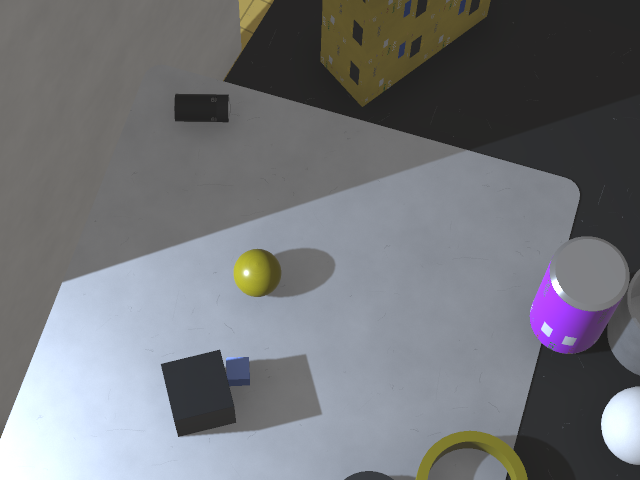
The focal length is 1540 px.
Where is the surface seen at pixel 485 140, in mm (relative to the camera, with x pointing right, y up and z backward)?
(155, 93, -1443)

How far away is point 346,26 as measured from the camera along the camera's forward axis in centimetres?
135.7

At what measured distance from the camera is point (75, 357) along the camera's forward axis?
1.355 metres

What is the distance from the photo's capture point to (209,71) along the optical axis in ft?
7.246

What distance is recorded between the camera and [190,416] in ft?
4.210

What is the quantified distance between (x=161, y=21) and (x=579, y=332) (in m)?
0.818

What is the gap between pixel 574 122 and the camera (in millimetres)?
1452

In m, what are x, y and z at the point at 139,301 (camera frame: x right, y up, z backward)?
(-0.161, -0.055, -1.375)

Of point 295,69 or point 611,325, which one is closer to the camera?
point 611,325

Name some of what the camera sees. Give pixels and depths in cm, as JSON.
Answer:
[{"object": "block", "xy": [199, 393], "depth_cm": 129.1}, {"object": "can", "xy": [579, 294], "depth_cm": 125.5}]

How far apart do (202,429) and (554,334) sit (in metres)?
0.315

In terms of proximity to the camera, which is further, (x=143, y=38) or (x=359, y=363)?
(x=143, y=38)

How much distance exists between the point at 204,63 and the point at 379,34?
2.810 ft

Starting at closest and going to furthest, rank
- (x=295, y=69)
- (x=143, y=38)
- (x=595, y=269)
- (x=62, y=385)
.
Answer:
(x=595, y=269) < (x=62, y=385) < (x=295, y=69) < (x=143, y=38)

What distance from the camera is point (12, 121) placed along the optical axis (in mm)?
1620

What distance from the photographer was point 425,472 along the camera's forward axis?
129.7cm

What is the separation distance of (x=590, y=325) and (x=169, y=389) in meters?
0.357

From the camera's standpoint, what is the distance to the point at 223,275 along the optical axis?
4.548 feet
